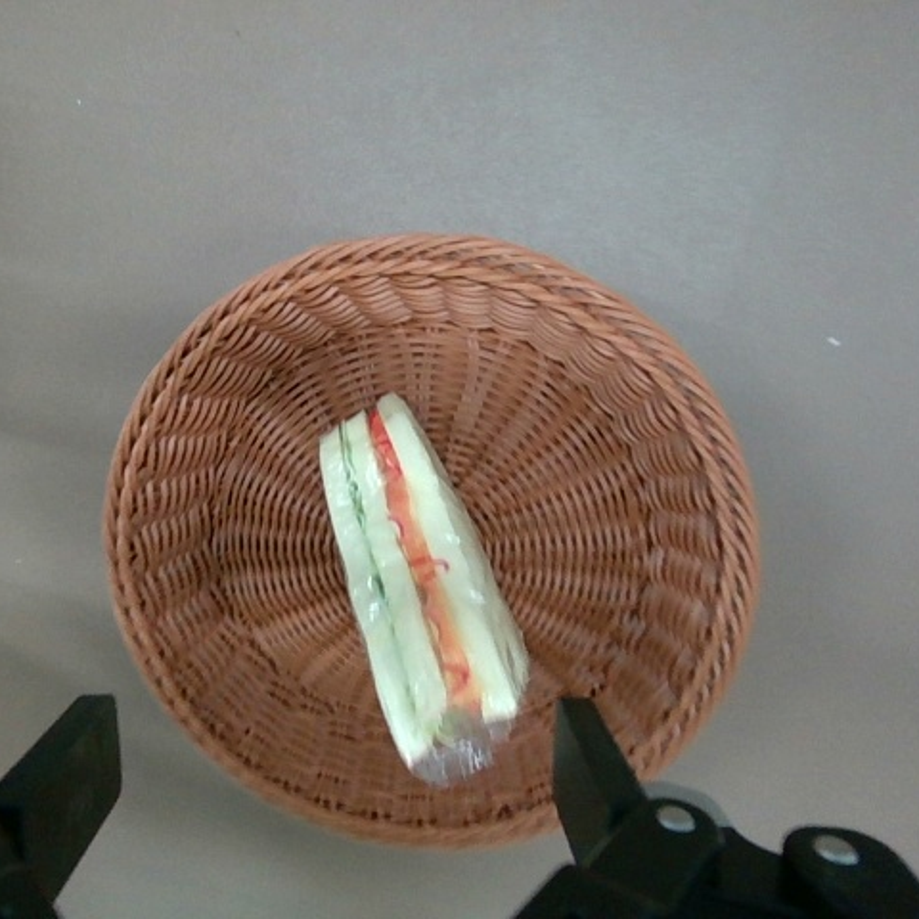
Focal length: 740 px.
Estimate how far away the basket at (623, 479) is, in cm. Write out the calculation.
True size ≈ 29.0 cm
Edges: (150, 681), (711, 395)
Size in pixels = √((711 − 150)² + (681 − 395)²) = 630 px
Distance from the camera = focal length × true size / size in pixels = 740 × 29.0 / 630 = 34.1 cm
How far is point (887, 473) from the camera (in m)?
0.350
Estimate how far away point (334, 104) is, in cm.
33.5
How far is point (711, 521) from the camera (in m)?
0.316
